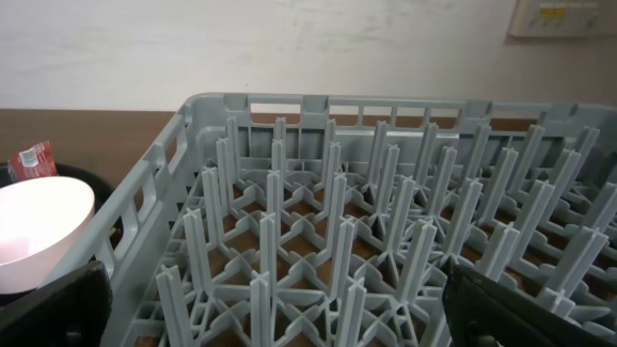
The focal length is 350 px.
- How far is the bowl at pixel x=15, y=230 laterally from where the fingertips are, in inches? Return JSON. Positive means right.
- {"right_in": -10.1}
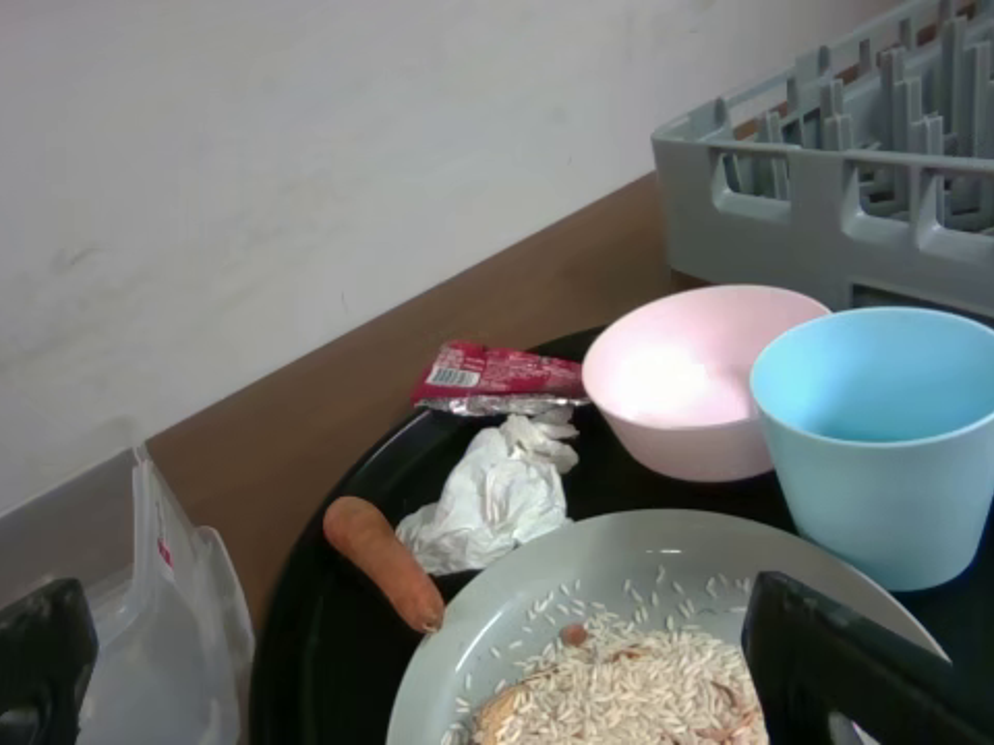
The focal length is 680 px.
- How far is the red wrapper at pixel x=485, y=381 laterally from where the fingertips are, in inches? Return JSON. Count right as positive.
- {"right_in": 1.5}
